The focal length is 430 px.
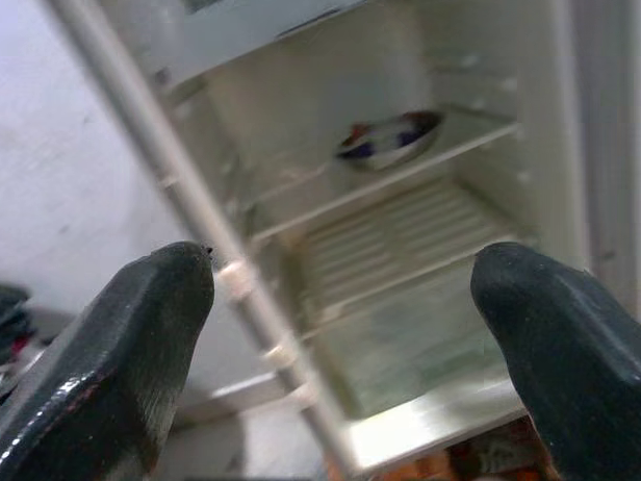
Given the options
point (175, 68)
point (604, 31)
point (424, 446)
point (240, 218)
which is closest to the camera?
point (604, 31)

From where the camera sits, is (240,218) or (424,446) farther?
(424,446)

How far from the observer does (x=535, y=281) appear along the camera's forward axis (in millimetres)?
78

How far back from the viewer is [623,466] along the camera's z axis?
2.37 inches

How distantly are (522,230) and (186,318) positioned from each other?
63.9 cm

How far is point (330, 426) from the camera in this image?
62.1cm

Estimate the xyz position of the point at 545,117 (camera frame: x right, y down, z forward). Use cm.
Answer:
(26.8, -14.6, 49.5)

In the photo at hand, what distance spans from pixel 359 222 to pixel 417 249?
0.554ft

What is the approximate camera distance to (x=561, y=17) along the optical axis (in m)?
0.410

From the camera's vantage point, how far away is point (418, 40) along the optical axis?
0.757 metres

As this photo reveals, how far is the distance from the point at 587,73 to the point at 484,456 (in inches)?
29.39

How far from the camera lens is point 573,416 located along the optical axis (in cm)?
6.9

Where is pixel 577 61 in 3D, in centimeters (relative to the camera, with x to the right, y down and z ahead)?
(25.7, -17.9, 41.6)

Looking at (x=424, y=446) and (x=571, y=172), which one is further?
(x=424, y=446)

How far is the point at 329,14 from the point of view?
0.455 m

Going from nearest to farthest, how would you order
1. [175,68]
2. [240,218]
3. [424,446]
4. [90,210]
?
[175,68] < [240,218] < [424,446] < [90,210]

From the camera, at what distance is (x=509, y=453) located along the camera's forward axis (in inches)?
32.86

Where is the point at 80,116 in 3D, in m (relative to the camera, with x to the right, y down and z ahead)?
(-0.444, -0.230, 0.773)

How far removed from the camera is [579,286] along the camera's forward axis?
7.2 cm

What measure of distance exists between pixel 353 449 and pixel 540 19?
646mm

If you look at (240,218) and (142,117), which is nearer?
(142,117)

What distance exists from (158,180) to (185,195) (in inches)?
1.15

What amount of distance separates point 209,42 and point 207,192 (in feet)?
0.527
